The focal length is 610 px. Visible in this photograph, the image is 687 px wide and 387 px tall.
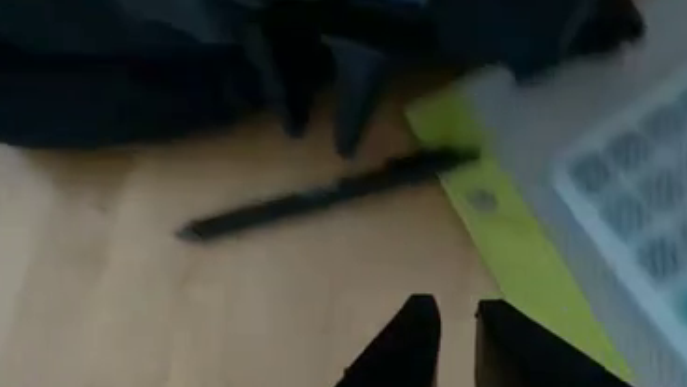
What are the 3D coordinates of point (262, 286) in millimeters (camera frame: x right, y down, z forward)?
(-36, 42, 273)

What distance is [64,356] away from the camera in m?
0.28

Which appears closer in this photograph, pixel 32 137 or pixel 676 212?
pixel 676 212

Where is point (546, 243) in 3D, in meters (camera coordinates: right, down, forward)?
(0.084, 0.021, 0.246)

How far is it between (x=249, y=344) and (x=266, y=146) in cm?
9.8

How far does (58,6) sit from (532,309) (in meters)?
0.24

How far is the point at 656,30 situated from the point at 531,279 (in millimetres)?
135

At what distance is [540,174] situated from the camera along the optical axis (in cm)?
25.8

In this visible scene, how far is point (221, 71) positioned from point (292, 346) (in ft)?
0.41

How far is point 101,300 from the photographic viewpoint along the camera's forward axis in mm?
290

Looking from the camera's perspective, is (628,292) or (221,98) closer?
(628,292)

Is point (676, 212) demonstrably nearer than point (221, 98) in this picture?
Yes

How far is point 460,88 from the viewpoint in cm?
28.9

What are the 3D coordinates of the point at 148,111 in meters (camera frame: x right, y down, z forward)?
(-0.090, -0.038, 0.288)

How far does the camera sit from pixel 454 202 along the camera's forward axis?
0.27 metres

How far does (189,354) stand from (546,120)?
0.19 metres

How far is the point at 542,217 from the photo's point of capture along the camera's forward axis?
0.822ft

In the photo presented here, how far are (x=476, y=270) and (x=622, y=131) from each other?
87 millimetres

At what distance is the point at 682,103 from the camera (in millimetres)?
252

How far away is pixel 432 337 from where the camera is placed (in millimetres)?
85

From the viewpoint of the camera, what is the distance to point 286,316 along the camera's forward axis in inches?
10.41
